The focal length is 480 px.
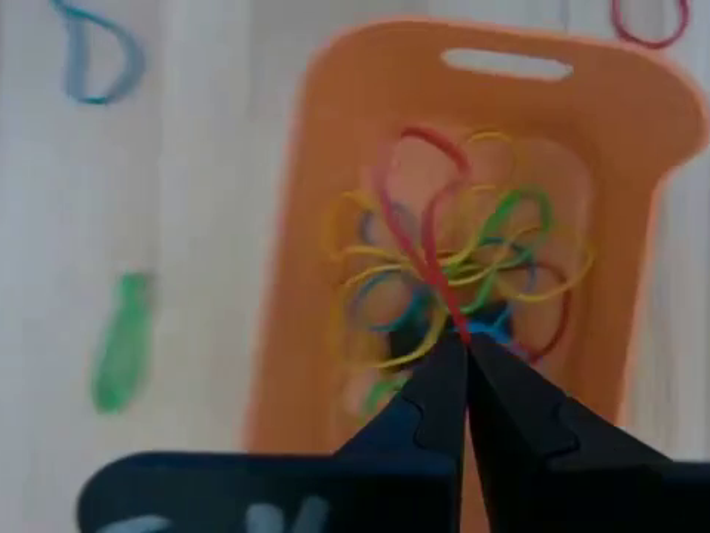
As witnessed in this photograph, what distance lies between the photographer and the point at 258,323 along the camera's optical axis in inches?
9.97

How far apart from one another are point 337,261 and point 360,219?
2.4 cm

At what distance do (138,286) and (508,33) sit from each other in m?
0.21

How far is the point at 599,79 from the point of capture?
0.17m

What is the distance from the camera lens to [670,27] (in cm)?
22.0

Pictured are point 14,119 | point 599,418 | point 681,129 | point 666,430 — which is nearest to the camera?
point 599,418

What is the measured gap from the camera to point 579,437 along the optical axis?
5.8 centimetres

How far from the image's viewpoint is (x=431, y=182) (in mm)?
233

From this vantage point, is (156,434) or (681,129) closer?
(681,129)

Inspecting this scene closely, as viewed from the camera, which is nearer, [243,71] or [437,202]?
[437,202]

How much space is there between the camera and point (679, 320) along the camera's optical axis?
0.711 ft

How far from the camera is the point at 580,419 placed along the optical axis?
0.205 feet

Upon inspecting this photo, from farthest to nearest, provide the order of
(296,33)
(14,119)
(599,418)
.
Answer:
1. (14,119)
2. (296,33)
3. (599,418)

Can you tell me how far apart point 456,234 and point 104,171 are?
0.19 meters

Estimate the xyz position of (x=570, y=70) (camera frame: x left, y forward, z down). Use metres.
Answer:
(-0.082, 0.175, -0.075)

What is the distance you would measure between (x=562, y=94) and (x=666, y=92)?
0.125 feet

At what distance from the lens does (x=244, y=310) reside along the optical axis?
0.25 metres

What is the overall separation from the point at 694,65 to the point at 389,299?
0.619ft

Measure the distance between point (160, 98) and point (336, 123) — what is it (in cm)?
11.8

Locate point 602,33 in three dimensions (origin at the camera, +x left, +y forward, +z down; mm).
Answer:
(-123, 225, -115)

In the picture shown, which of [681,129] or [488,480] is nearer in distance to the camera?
[488,480]

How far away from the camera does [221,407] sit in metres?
0.25

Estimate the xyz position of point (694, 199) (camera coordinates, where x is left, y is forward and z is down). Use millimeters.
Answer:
(-166, 217, -33)
